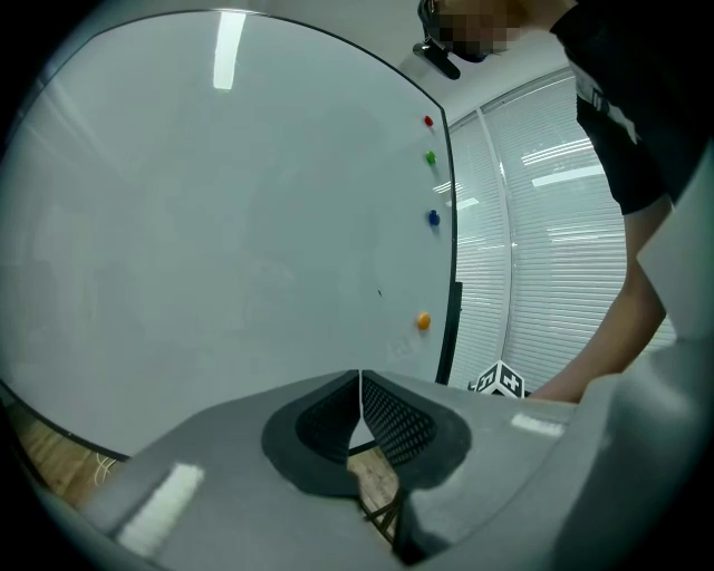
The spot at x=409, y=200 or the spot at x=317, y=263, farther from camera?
the spot at x=409, y=200
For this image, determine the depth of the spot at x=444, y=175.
11.8 in
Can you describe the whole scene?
A large whiteboard with a dark frame fills much of the view, with red, green, blue and orange round pieces in a column near its right edge. On the right, a person in a dark short-sleeved top reaches down in front of windows covered with blinds. The gripper's dark fingers are at the bottom, with a black-and-white patterned cube nearby and a wood-look floor partly visible below.
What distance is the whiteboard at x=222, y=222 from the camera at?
5.4 in
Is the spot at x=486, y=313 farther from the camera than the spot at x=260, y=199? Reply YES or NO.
YES
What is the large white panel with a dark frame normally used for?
Writing and drawing on
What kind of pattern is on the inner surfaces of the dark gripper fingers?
A mesh-like grid of small holes
